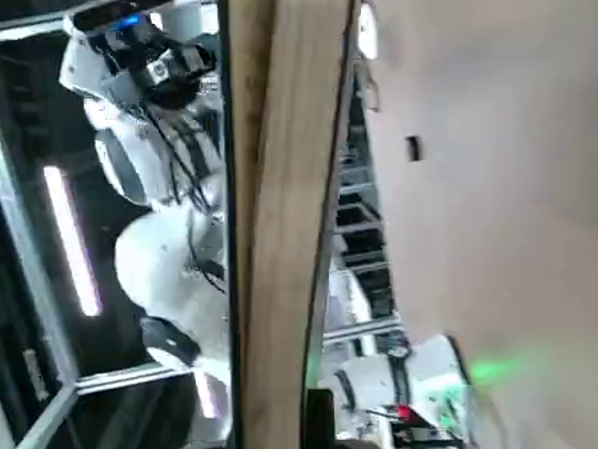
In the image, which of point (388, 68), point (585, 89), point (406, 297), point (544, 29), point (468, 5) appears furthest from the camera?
point (406, 297)

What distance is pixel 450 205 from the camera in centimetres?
95.7

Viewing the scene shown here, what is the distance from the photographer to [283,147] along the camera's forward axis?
0.09m

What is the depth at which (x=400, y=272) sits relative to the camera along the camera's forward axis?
161.3cm

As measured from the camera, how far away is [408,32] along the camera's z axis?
3.352ft

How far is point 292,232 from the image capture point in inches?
3.60

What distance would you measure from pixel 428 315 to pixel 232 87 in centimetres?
130.1

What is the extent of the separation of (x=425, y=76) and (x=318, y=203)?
94.3cm

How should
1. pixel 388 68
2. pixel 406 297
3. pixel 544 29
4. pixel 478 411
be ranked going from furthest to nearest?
pixel 406 297, pixel 388 68, pixel 478 411, pixel 544 29

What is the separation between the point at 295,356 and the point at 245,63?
0.05 m

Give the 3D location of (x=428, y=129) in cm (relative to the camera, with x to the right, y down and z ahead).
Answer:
(25.4, -18.6, 100.5)

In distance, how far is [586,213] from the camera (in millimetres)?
506

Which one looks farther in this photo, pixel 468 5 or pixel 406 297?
pixel 406 297

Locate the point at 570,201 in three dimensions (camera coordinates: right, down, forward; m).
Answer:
(0.288, -0.024, 0.533)

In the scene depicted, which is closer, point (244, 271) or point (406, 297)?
point (244, 271)

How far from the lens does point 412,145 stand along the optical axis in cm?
111.1

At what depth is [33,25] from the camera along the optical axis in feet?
4.98

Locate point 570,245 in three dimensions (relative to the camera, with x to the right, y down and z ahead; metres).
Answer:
(0.297, 0.023, 0.549)

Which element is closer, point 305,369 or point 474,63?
point 305,369

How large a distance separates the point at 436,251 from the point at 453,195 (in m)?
0.22

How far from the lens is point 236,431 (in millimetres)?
100

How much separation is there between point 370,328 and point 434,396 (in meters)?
0.75
